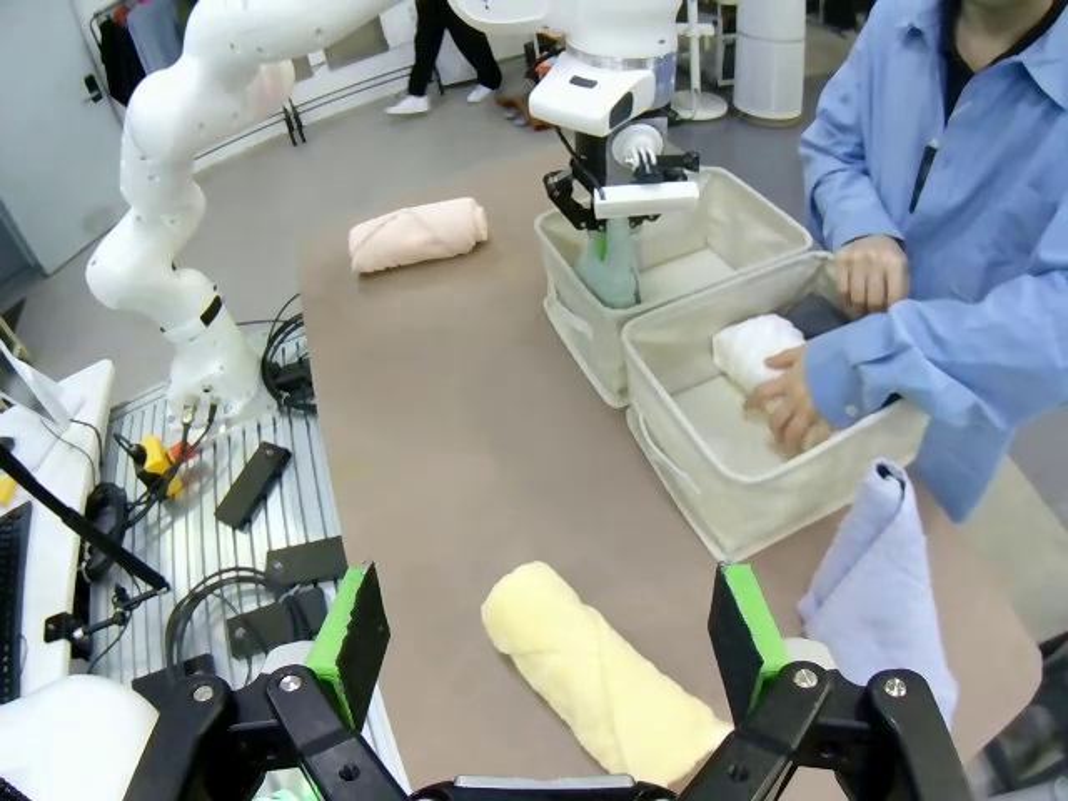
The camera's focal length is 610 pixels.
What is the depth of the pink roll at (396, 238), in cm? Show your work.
True span ≈ 22.0 cm
Opposite edges: (348, 248), (486, 221)
Span in the image = √((486 − 348)² + (248 − 221)²) = 141 px
Distance = focal length × true span / span in the image = 610 × 22.0 / 141 = 95.2 cm
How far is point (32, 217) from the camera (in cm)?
289.2
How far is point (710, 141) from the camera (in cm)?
285.1
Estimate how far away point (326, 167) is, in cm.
314.2
